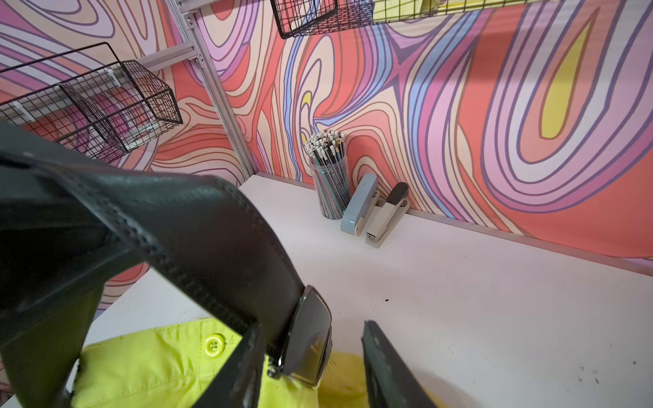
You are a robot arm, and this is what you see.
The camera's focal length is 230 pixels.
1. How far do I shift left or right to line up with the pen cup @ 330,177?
Estimate: 3 cm right.
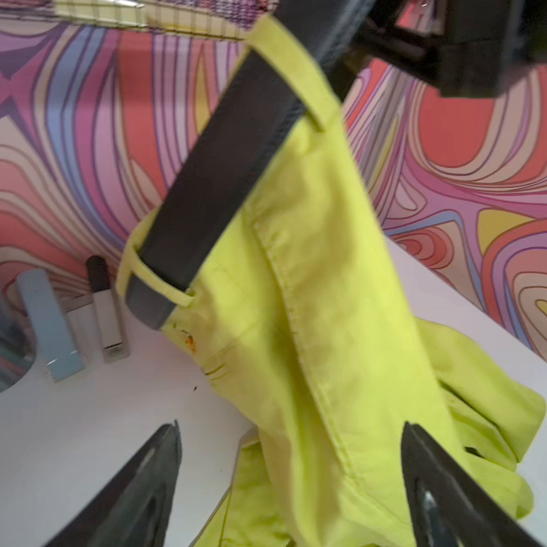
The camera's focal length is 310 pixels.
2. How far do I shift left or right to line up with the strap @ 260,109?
Estimate: 1 cm left.
